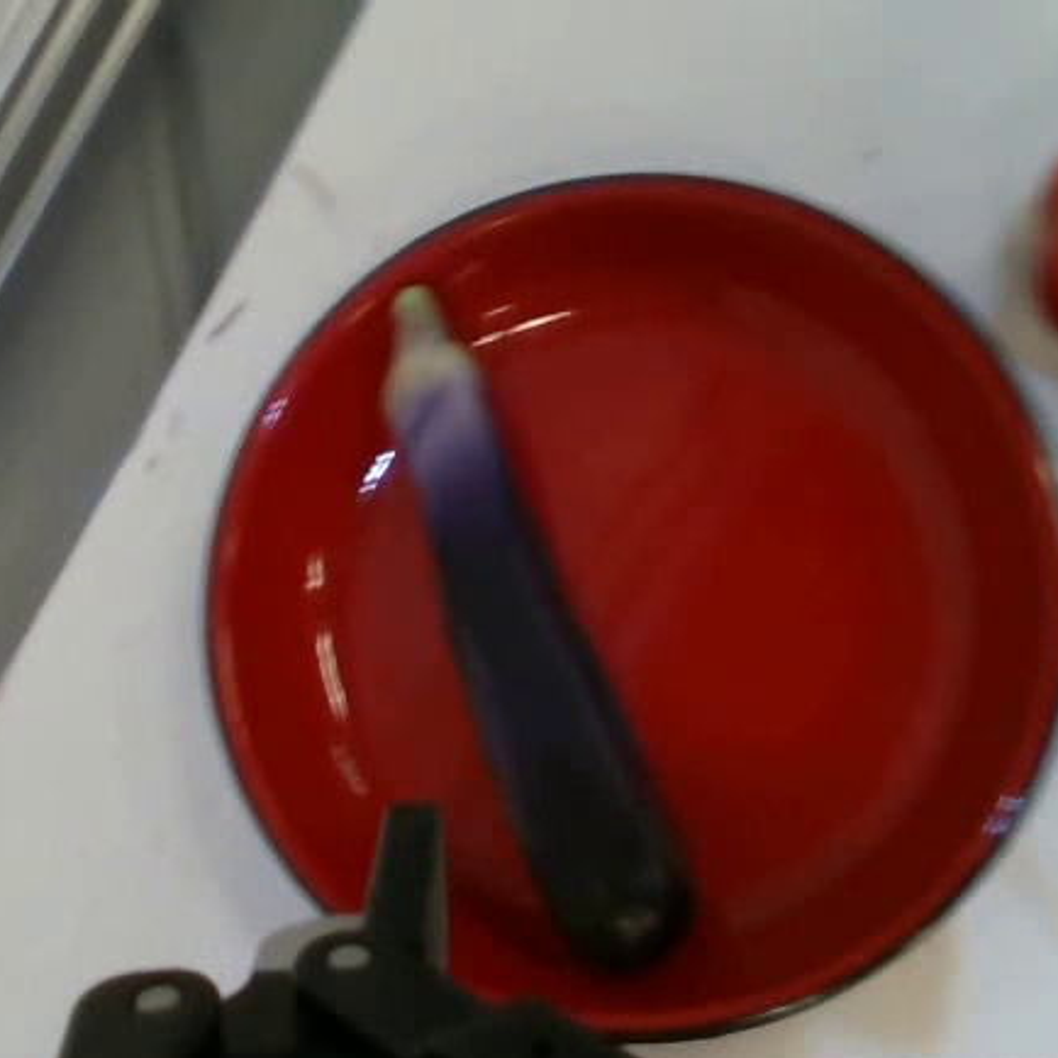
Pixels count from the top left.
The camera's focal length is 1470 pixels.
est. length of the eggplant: 0.200 meters
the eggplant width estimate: 0.035 meters
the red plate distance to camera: 0.420 meters
